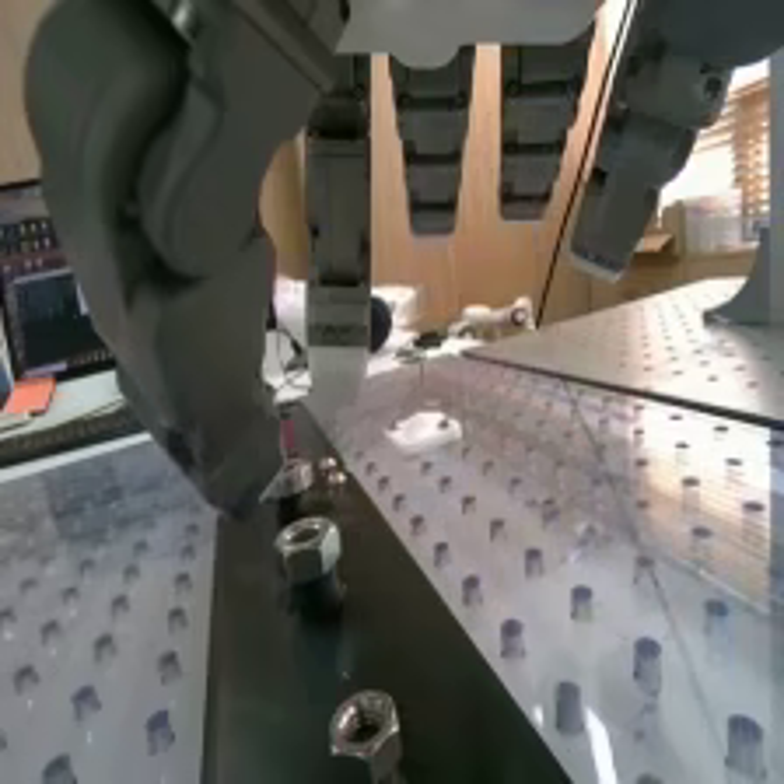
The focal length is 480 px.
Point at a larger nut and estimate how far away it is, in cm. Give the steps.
Position in the image: (365, 729)
Opposite edges: (330, 735), (400, 735)
Apparent size = 400 - 330 = 70 px
Actual size ≈ 1.3 cm
Distance from the camera = focal length × actual size / apparent size = 480 × 1.3 / 70 = 8.9 cm
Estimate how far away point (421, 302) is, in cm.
136.7
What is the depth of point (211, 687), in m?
0.13
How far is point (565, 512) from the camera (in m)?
0.19
